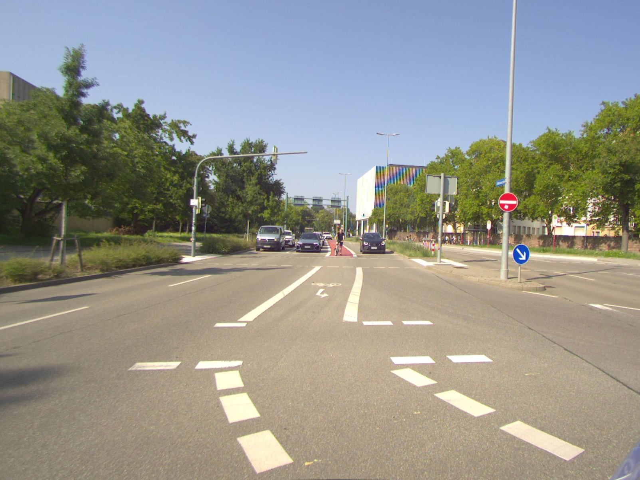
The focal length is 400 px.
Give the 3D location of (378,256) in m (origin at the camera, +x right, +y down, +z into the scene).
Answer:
(3.71, 0.97, 24.88)

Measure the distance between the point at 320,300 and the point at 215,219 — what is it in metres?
61.6

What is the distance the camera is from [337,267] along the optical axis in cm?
1689

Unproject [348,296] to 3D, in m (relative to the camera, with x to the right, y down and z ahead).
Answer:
(0.67, 1.28, 9.32)

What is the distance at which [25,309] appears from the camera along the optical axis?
7482 mm

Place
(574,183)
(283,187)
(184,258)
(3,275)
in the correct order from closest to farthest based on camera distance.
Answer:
(3,275) → (184,258) → (574,183) → (283,187)

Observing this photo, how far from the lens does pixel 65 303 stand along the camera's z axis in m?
8.12

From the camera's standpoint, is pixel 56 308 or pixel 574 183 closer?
pixel 56 308

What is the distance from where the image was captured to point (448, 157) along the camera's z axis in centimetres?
7565

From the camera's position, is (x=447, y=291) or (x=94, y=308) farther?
(x=447, y=291)

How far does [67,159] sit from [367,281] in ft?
32.1

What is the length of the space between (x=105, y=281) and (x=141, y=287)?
2.02 meters

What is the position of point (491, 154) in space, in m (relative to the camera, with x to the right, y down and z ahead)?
(27.65, -13.27, 62.48)

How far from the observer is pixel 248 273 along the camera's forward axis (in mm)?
14370

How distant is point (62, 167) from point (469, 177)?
2408 inches

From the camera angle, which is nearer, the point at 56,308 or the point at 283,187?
the point at 56,308

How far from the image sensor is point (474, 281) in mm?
12377

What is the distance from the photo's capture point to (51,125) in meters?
11.8

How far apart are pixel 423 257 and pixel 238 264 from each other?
11.0 m

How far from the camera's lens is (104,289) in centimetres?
1014

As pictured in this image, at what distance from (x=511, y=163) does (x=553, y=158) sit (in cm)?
1446

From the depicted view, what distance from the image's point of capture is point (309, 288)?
1057cm

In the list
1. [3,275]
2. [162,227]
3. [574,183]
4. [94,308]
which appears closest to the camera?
[94,308]
